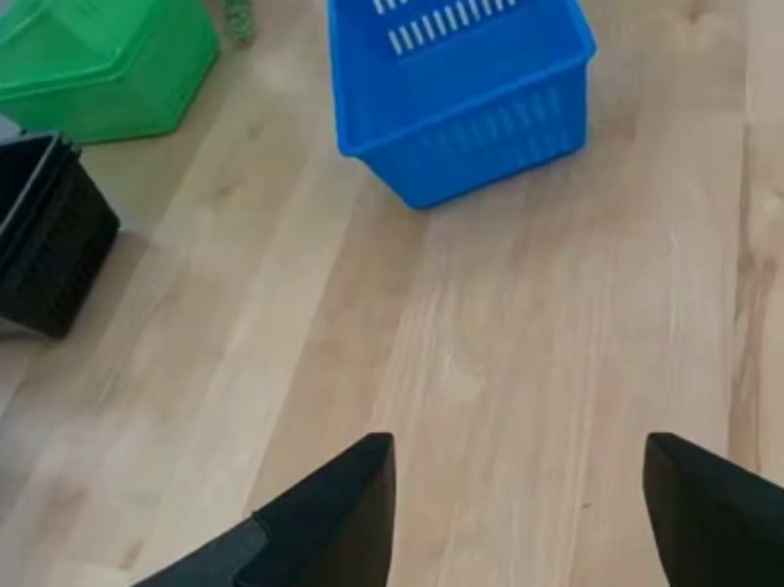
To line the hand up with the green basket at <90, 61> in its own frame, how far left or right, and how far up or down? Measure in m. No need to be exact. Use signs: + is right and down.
-0.24, -0.09
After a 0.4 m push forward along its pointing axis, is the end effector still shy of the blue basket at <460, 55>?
nope
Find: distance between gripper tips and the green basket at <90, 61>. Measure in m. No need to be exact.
0.42
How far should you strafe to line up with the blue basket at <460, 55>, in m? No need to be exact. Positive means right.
-0.01
